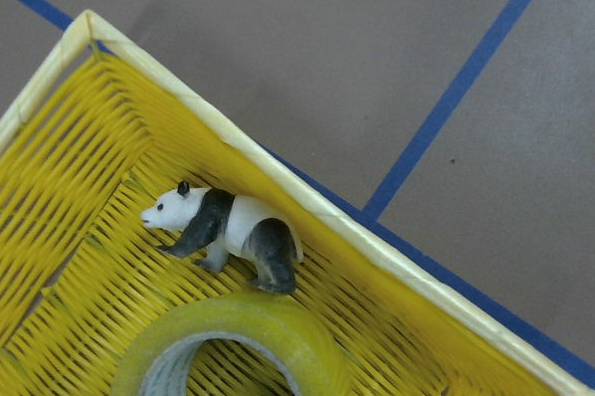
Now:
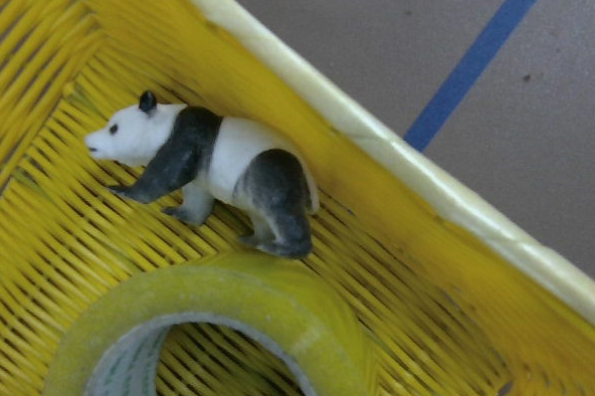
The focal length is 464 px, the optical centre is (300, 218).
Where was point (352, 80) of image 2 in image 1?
[327, 165]
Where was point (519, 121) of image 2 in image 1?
[449, 191]
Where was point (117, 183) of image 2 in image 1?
[160, 244]
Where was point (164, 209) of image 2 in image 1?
[193, 261]
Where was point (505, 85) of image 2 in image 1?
[437, 166]
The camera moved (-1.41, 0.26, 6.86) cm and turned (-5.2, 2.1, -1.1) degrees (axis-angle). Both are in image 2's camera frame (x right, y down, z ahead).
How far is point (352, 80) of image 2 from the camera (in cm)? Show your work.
In image 1: (327, 165)
Lens distortion: small
Without the rotation = (327, 165) rotated by (5.2, -2.1, 1.1) degrees = (312, 122)
Parallax in y = 122 - 80 = 42 px
Pixels from centre = 122 - 218 = -96 px
Depth = (focal length * move down - pixels from centre * move ahead) / parallax = (464 * 0.26 - (-96) * 6.86) / 42 = (120.64 - (-658.56)) / 42 = 779.2 / 42 = 18.6 cm
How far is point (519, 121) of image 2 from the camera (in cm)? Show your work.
In image 1: (449, 191)
Lens distortion: small
Without the rotation = (449, 191) rotated by (5.2, -2.1, 1.1) degrees = (433, 152)
Parallax in x = 433 - 519 = -86 px
Pixels from centre = 433 - 300 = 133 px
Depth = (focal length * move right - pixels from centre * move ahead) / parallax = (464 * (-1.41) - 133 * 6.86) / (-86) = (-654.24 - 912.38) / (-86) = -1566.62 / (-86) = 18.2 cm
